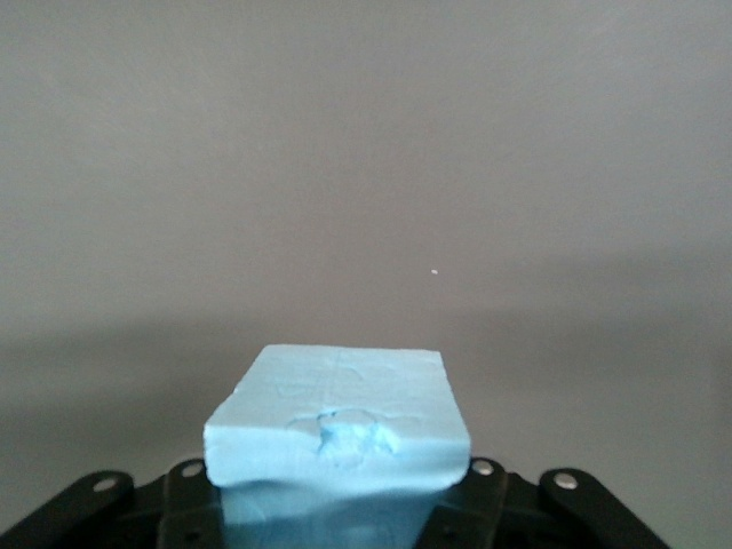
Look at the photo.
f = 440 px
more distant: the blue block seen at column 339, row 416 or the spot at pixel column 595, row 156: spot at pixel column 595, row 156
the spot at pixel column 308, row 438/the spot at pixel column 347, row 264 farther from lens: spot at pixel column 347, row 264
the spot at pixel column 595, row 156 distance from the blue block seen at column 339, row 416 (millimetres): 331
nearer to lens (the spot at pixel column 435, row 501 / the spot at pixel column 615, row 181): spot at pixel column 435, row 501
